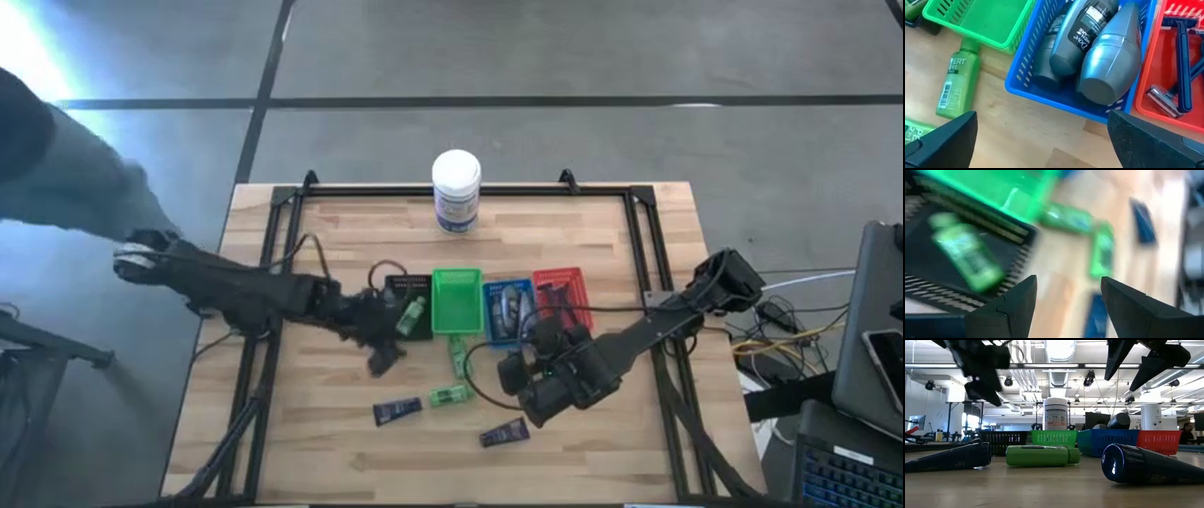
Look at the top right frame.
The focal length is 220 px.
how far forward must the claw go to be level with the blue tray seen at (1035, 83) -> 122 mm
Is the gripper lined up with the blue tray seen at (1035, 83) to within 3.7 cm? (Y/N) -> Y
